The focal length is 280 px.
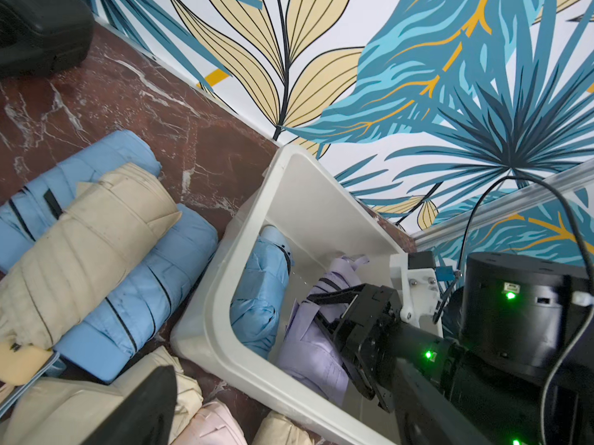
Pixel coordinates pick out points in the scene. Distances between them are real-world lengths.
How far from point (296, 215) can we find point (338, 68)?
0.25 m

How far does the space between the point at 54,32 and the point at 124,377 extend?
30.0 cm

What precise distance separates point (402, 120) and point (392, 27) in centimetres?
16.3

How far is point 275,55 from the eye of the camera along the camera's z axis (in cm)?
43.0

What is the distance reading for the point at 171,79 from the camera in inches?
15.83

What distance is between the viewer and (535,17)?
40.5 centimetres

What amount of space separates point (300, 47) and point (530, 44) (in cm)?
34.4

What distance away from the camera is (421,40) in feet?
1.39

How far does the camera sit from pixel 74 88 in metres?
0.30

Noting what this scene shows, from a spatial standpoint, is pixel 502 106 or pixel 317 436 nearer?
pixel 317 436

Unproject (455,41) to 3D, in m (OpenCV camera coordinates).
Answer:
(0.235, -0.253, 0.426)

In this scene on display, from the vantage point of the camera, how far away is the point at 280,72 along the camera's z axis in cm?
45.3

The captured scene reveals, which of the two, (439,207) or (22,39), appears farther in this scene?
(439,207)

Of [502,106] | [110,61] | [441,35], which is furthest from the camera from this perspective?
[502,106]

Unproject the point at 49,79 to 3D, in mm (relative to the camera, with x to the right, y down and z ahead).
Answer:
(-267, -145, 285)

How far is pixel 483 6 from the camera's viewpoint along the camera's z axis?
39.1 centimetres

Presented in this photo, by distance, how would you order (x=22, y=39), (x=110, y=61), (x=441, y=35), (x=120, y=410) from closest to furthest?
(x=120, y=410)
(x=22, y=39)
(x=110, y=61)
(x=441, y=35)

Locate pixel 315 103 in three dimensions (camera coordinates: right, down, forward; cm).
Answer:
(3.2, -19.9, 49.9)

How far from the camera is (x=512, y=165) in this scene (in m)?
0.63

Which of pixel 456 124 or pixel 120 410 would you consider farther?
pixel 456 124

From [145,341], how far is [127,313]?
3.0 centimetres

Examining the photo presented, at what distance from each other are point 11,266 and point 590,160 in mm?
942

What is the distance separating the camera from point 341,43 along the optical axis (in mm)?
420
